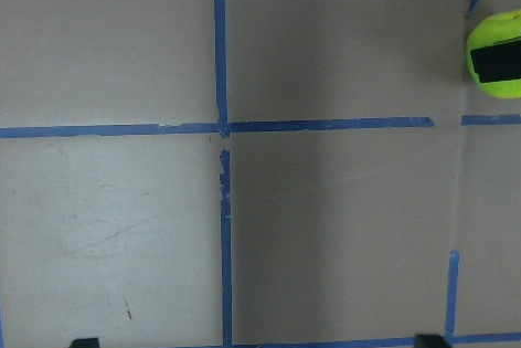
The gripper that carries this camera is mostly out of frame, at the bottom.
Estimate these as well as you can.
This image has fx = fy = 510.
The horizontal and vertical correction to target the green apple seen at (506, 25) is 23.6 centimetres to the right and 14.3 centimetres up.
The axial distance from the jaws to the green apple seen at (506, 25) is 29.8 centimetres.
